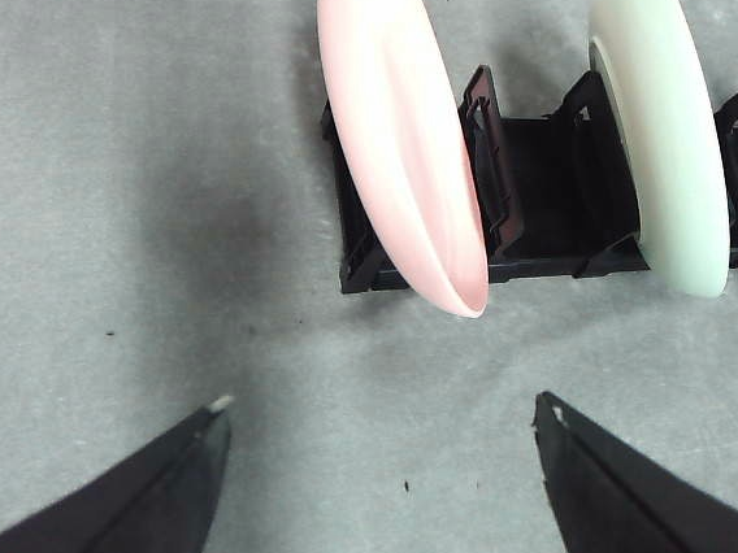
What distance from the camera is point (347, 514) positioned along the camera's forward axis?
1.038ft

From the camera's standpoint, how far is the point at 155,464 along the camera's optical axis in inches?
3.72

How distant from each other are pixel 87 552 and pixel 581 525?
7.5 cm

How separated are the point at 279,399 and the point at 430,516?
0.105 metres

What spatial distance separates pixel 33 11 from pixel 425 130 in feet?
0.840

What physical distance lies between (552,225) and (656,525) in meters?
0.337

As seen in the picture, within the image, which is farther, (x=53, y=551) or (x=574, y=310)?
(x=574, y=310)

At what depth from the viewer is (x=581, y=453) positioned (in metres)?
0.096

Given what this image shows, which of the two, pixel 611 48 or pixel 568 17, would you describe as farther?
pixel 568 17

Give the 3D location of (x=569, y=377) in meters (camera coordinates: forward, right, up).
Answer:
(0.371, 0.127, -0.064)

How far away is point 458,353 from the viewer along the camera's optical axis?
36.0 cm

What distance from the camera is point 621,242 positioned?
38.1 cm

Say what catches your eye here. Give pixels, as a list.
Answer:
- pink plate (400, 129)

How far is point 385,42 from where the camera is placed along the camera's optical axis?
1.016ft

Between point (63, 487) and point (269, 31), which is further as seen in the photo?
point (269, 31)

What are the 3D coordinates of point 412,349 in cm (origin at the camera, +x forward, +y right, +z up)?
(35.4, 2.6, -4.4)

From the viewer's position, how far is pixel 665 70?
0.837 feet

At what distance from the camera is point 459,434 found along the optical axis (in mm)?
344
